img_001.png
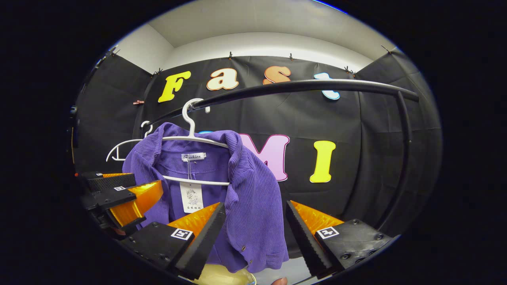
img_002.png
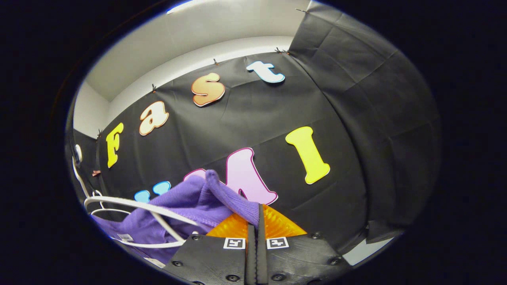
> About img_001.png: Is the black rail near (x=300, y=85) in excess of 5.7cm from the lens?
Yep
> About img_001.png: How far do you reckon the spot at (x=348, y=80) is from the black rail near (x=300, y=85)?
The distance is about 6.8cm.
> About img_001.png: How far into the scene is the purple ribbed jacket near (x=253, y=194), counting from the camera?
Roughly 24.4cm from the viewpoint.
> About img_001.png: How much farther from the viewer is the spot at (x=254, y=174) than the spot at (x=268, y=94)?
Roughly 8.6cm farther from the camera.
